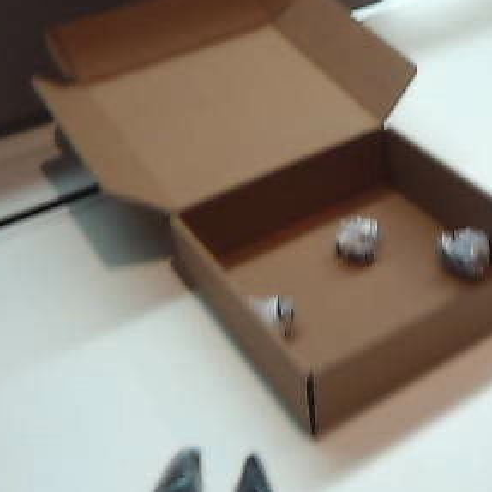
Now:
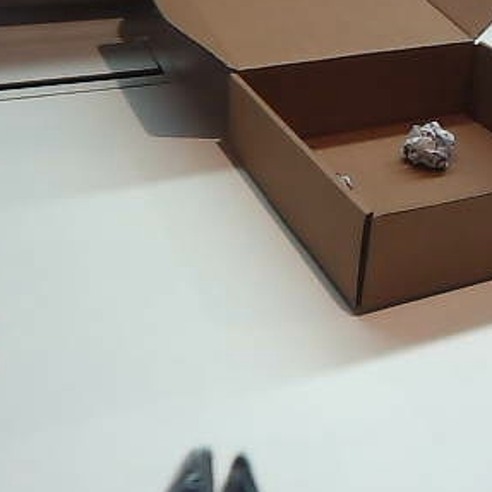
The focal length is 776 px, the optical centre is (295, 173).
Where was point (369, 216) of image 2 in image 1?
[309, 380]
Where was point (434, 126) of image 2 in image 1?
[358, 220]
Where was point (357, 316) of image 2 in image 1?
[316, 443]
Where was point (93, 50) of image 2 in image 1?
[37, 171]
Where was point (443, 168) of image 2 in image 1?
[371, 260]
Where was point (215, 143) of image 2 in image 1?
[167, 263]
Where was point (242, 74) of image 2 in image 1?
[181, 215]
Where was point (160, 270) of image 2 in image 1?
[142, 427]
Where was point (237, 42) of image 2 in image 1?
[170, 173]
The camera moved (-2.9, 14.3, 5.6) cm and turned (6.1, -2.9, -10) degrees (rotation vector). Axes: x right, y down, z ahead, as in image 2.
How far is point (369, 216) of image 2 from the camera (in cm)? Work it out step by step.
Match in image 1: (309, 380)
Lens distortion: small
With the camera's turn undone = (309, 380) rotated by (-6.1, 2.9, 10) degrees = (304, 474)
Parallax in y = 474 - 216 = 258 px
Pixels from centre = 474 - 173 = 301 px
Depth = (focal length × move down - pixels from centre × move ahead) / parallax = (776 × 14.3 - 301 × 5.6) / 258 = (11096.8 - 1685.6) / 258 = 9411.2 / 258 = 36.5 cm
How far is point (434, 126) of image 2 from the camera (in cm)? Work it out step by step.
Match in image 1: (358, 220)
Lens distortion: small
With the camera's turn undone = (358, 220) rotated by (-6.1, 2.9, 10) degrees = (382, 318)
Parallax in y = 318 - 126 = 192 px
Pixels from centre = 318 - 173 = 145 px
Depth = (focal length × move down - pixels from centre × move ahead) / parallax = (776 × 14.3 - 145 × 5.6) / 192 = (11096.8 - 812) / 192 = 10284.8 / 192 = 53.6 cm
